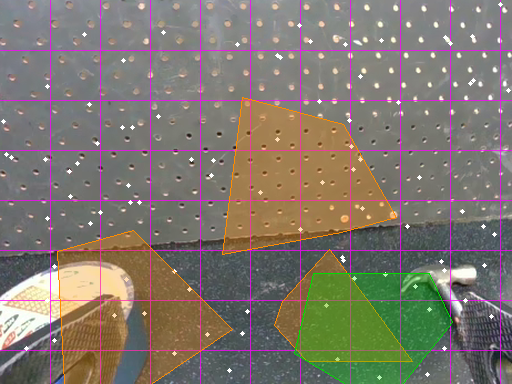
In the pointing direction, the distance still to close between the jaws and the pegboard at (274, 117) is 23.4 cm.
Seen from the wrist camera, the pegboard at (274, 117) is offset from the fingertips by 2.1 cm left.
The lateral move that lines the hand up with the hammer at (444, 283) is 12.0 cm right.
